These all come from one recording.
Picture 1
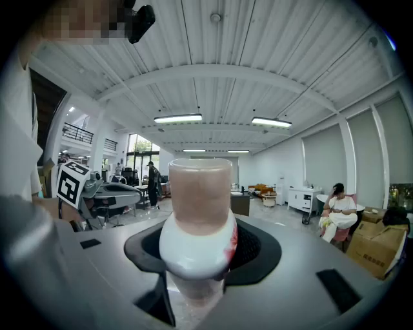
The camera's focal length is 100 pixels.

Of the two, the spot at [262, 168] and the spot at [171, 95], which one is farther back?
The spot at [262, 168] is the farther one.
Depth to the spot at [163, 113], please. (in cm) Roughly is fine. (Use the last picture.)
227 centimeters, roughly.
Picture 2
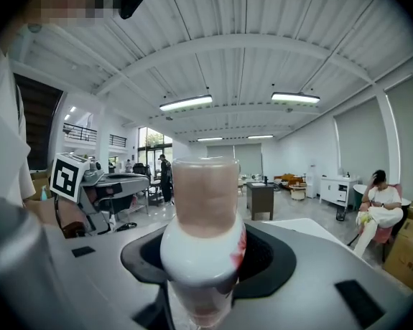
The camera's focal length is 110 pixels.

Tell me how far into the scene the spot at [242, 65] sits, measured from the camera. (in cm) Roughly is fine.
Roughly 137 centimeters.
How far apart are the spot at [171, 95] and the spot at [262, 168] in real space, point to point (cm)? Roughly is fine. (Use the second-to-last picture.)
The distance is about 558 centimeters.
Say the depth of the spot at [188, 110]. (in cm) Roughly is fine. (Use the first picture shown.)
Roughly 225 centimeters from the viewpoint.
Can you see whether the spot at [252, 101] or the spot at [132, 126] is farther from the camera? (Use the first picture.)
The spot at [132, 126].
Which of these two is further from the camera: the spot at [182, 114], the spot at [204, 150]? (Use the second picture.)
the spot at [204, 150]
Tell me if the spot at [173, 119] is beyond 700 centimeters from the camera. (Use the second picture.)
No
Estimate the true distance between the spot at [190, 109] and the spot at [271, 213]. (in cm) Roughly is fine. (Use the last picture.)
About 330 centimeters apart.
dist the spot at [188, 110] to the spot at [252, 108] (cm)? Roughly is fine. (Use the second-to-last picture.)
Around 161 centimeters, point to point.
